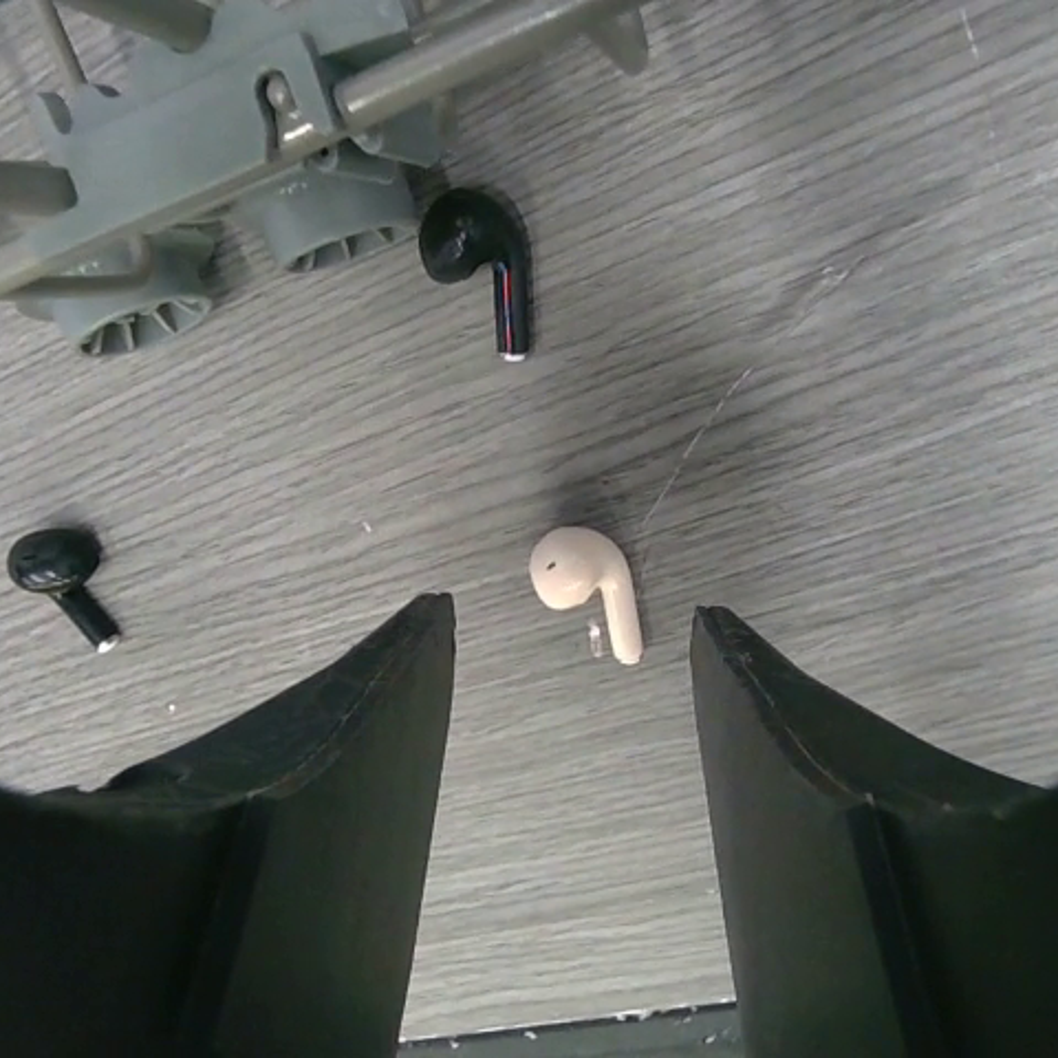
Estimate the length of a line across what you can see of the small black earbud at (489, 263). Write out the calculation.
Real size ≈ 2.5 cm
Opposite edges: (435, 203), (531, 310)
Apparent size = √((531 − 435)² + (310 − 203)²) = 144 px
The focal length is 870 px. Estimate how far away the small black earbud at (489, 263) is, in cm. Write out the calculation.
Depth = focal length × real size ÷ apparent size = 870 × 2.5 ÷ 144 = 15.1 cm
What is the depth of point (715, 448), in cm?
16.5
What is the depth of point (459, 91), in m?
0.156
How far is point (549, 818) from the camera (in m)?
0.197
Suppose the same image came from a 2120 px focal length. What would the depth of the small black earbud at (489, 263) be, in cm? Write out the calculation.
Depth = focal length × real size ÷ apparent size = 2120 × 2.5 ÷ 144 = 36.8 cm
